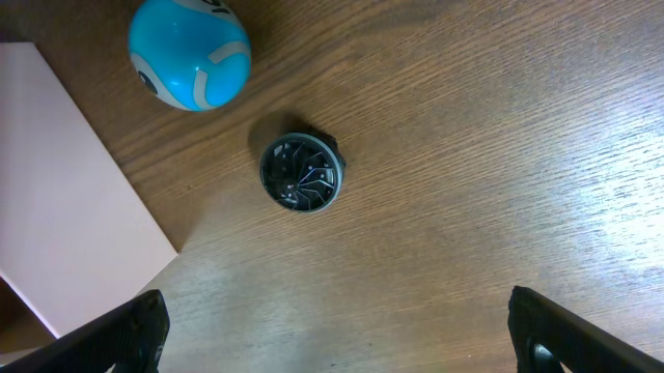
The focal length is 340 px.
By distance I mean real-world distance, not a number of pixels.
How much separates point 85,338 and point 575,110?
0.22 m

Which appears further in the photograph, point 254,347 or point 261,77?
point 254,347

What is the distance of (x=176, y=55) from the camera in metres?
0.15

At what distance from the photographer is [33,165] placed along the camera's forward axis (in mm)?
224

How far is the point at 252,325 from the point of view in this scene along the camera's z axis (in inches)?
12.15

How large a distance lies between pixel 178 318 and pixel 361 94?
28.2 centimetres

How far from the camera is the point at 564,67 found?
0.17m

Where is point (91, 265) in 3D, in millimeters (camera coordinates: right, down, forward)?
(-168, 57, 236)

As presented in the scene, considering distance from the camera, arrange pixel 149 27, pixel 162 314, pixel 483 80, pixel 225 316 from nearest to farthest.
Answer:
pixel 162 314
pixel 149 27
pixel 483 80
pixel 225 316

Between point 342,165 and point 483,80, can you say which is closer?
point 483,80

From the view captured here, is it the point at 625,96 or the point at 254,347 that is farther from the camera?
the point at 254,347

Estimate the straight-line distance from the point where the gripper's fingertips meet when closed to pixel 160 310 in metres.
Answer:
0.05

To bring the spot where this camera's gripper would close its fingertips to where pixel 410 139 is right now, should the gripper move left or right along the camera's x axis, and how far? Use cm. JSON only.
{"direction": "right", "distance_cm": 4.9}

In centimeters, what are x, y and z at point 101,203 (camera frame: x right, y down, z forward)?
(-17.5, 1.4, 25.7)

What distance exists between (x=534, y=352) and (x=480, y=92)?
143mm

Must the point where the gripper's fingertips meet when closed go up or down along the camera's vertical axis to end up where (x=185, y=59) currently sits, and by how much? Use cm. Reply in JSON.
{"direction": "up", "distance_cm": 9.4}

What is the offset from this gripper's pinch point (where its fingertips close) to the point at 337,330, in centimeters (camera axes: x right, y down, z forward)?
(0.8, 8.8, 19.0)

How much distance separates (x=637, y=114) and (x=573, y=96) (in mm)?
32

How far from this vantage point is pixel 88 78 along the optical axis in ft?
0.78

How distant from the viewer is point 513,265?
8.77 inches

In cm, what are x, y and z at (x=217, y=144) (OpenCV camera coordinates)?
(-7.8, -2.9, 23.6)

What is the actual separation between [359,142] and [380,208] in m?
0.05

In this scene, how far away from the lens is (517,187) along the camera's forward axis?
200mm

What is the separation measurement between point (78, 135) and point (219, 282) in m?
0.16

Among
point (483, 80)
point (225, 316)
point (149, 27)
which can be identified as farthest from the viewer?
point (225, 316)

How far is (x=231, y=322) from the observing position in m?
0.31

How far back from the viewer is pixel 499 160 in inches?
7.72
